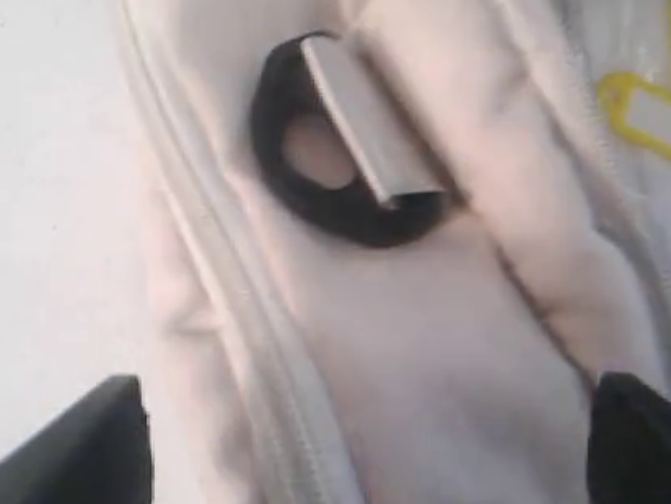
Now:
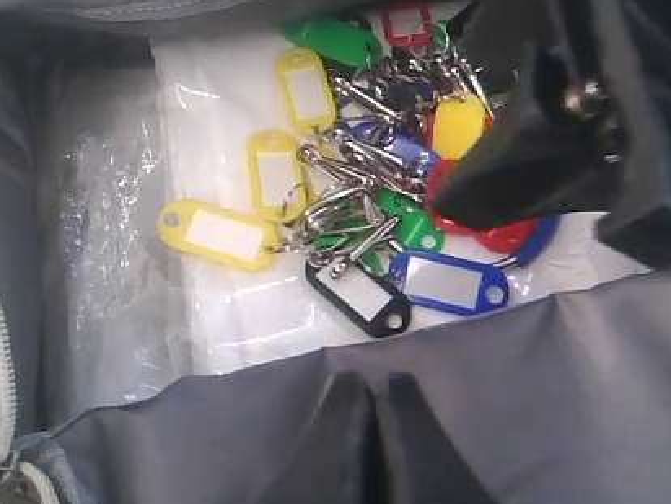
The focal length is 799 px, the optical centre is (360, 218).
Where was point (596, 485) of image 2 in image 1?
out of view
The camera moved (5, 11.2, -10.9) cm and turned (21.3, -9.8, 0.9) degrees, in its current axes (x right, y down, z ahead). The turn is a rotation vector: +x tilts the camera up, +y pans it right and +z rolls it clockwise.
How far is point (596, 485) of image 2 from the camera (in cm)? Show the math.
In image 1: out of view, so can't triangulate
Depth ≈ 24.8 cm
